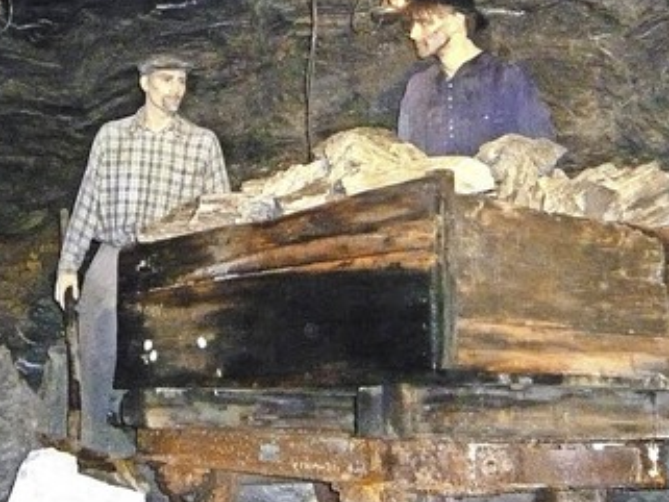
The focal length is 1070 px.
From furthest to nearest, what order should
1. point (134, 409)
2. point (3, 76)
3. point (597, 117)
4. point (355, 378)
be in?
point (3, 76)
point (597, 117)
point (134, 409)
point (355, 378)

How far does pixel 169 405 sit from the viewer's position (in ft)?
15.5

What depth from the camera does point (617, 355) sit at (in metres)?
4.12

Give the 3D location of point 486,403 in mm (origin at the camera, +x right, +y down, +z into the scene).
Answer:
(531, 538, 3861)

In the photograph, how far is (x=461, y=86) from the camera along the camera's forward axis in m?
5.17

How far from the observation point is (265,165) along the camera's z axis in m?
7.60

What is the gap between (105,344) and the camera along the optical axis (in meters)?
5.45

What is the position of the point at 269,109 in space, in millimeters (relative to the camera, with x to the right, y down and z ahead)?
(-454, -993, 7496)

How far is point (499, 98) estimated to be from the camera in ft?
16.6

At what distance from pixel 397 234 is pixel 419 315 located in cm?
29

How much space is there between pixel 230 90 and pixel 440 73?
2.61 m

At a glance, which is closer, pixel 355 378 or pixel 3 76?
pixel 355 378

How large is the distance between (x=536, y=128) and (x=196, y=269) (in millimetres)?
1749

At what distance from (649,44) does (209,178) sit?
8.26 ft

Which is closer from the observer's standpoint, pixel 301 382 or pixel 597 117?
pixel 301 382

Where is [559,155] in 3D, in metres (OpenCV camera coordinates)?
(0.89, -0.38, 4.41)

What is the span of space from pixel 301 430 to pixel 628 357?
126 centimetres

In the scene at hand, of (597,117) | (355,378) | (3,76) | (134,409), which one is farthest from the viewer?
(3,76)

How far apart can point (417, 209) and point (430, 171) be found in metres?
0.17

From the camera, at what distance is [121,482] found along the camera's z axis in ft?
17.1

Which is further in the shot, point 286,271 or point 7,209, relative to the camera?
point 7,209

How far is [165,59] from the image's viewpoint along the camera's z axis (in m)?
5.54

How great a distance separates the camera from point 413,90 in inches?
214
